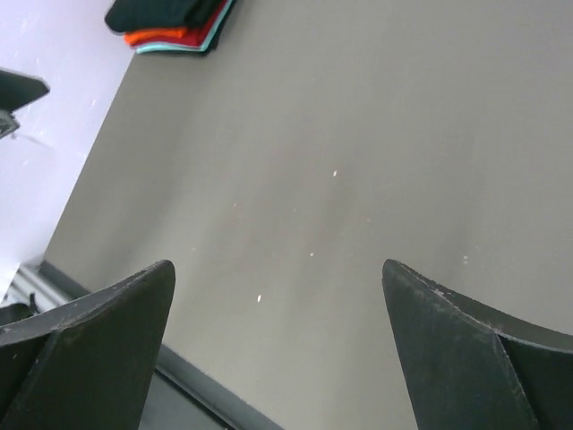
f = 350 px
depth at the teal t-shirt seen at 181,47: 25.7in
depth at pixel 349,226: 16.5in
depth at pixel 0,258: 29.2in
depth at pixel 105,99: 32.1in
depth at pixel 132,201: 25.0in
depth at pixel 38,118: 28.7in
